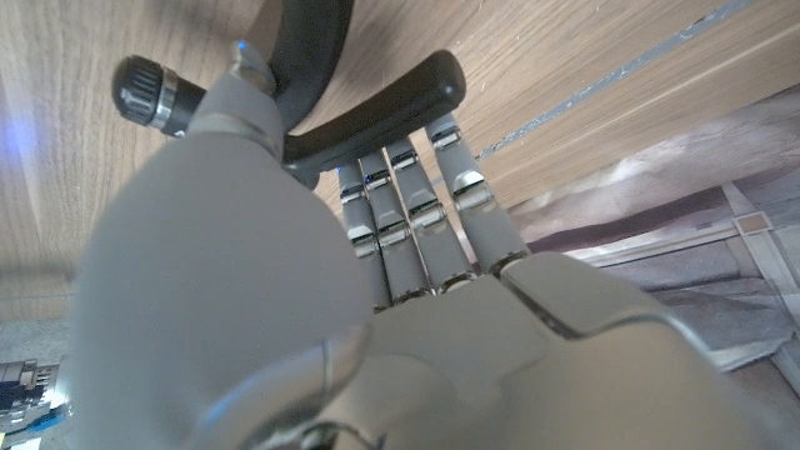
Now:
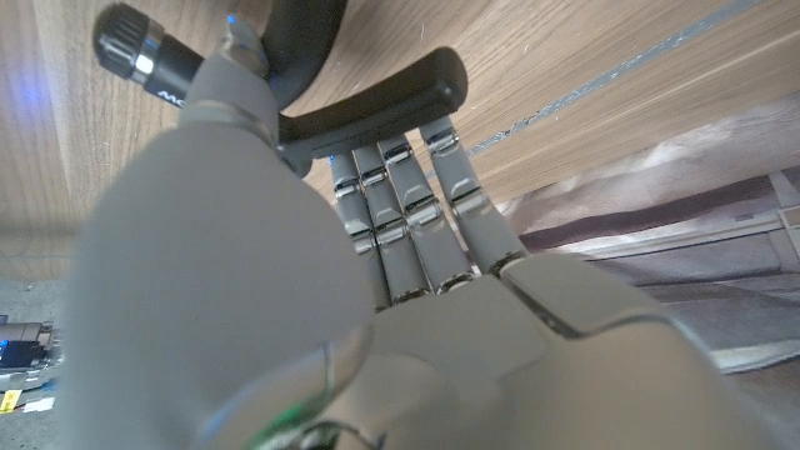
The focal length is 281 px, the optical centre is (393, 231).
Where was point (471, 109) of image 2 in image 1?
hidden
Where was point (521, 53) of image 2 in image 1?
[480, 90]
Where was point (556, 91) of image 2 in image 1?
[518, 120]
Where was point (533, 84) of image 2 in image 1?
[495, 115]
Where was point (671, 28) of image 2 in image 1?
[613, 64]
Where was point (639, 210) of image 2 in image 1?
[609, 223]
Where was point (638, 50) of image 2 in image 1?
[587, 83]
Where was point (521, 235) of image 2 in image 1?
hidden
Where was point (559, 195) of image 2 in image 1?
[535, 210]
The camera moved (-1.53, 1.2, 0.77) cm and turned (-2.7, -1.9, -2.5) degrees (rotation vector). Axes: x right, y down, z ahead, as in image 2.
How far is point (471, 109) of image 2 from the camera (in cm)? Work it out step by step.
Match in image 1: hidden, so can't triangulate
Depth by eye ≈ 27.7 cm
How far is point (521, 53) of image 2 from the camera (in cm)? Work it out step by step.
Match in image 1: (480, 90)
Lens distortion: small, but non-square pixels can throw off triangulation
Depth by eye ≈ 22.0 cm
